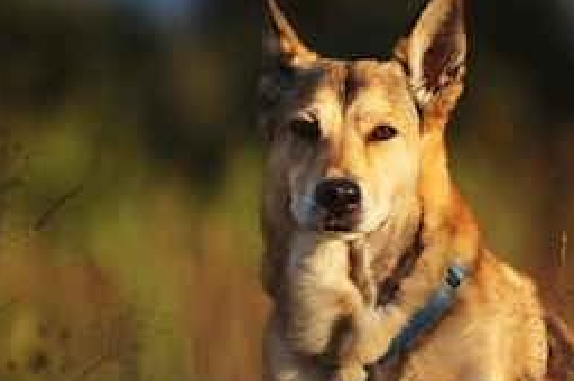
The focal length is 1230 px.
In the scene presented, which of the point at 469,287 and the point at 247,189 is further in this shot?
the point at 247,189

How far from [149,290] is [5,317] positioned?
1.45 meters

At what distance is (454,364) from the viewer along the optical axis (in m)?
4.15

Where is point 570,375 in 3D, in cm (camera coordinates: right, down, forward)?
(100, 65, 429)

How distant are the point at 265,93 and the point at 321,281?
2.76 ft

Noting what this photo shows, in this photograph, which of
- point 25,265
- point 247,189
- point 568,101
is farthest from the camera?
point 568,101

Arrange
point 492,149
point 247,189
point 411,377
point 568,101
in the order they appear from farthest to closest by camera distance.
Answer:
point 568,101 > point 492,149 > point 247,189 > point 411,377

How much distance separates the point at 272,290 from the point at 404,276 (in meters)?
0.54

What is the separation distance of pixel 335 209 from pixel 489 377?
781mm

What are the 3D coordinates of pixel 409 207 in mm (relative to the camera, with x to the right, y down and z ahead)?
(431, 59, 4343)

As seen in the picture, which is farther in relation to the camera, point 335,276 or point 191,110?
point 191,110

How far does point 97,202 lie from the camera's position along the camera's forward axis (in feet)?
29.8

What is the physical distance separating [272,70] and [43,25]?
23.8 meters

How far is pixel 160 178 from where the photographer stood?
11.3 meters

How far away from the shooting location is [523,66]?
16.7m

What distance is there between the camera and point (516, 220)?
9.54 meters

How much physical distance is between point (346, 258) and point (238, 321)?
9.28 ft

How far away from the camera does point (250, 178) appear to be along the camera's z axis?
31.0ft

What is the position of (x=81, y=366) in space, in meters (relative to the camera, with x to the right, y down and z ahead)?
(-0.96, 0.83, 5.80)

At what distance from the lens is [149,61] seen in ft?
80.2

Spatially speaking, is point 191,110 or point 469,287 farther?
point 191,110

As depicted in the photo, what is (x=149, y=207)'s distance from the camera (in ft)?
29.1

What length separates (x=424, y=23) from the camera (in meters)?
4.55
